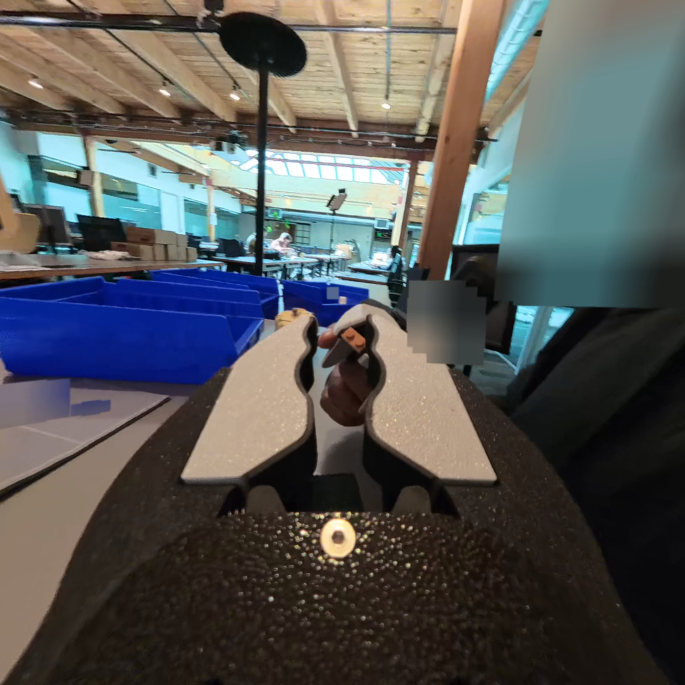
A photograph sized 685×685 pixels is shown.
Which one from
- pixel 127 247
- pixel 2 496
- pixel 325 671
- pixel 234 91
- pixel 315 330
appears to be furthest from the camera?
pixel 234 91

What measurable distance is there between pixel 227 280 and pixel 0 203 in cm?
50.5

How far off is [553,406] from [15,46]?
24.751ft

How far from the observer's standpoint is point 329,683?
36 mm

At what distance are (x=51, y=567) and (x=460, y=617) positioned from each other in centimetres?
24.4

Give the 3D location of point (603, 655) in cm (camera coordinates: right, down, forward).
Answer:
(3.5, 4.2, 3.9)

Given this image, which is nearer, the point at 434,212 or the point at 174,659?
the point at 174,659

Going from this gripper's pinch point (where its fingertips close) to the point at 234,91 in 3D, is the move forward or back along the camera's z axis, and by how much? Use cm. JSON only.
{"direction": "forward", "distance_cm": 454.8}

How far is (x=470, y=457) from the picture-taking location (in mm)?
67

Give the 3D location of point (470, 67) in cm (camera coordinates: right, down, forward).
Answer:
(63.4, -136.0, 142.4)

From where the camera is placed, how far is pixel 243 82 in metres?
4.470

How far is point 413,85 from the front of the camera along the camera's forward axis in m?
4.187

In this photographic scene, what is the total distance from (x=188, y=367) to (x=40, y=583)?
240 mm

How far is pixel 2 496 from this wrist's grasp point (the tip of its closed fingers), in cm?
27.9

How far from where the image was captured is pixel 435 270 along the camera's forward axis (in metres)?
1.710

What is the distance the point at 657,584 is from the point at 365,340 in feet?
0.549

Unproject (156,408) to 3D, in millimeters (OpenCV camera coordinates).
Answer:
(-211, 75, 326)

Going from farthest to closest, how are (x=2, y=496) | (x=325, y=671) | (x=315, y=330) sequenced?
(x=2, y=496) → (x=315, y=330) → (x=325, y=671)

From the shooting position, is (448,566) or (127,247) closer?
(448,566)

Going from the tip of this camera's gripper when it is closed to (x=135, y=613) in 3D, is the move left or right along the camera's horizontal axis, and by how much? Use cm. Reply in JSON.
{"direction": "left", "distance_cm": 2.9}

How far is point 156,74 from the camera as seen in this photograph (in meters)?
4.430

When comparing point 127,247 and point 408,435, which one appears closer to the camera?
point 408,435

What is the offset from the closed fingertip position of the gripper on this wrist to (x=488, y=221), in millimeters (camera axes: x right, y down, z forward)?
(2487, -2039, 4736)

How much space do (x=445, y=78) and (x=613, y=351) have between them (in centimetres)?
526.9

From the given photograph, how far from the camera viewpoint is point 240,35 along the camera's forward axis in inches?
50.35

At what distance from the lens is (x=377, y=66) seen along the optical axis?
384.6cm

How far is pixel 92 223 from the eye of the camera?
99.80 inches
